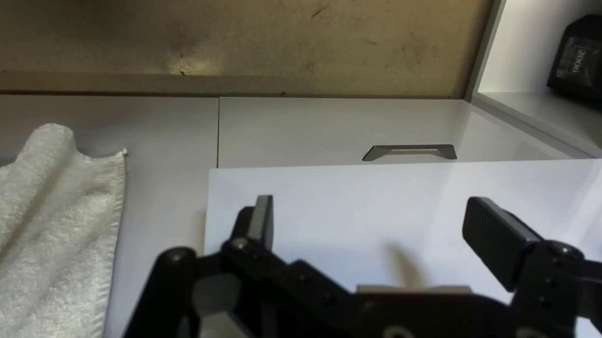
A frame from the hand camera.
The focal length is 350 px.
From the camera's viewpoint, the farther of point (x=57, y=116) and point (x=178, y=62) is point (x=178, y=62).
From the camera's viewpoint, the farther of point (x=102, y=18) and point (x=274, y=310) is point (x=102, y=18).
From the camera's viewpoint, the farther of point (x=369, y=310) and point (x=105, y=28) is point (x=105, y=28).
Measured from the camera, point (x=464, y=322) is 86 mm away.
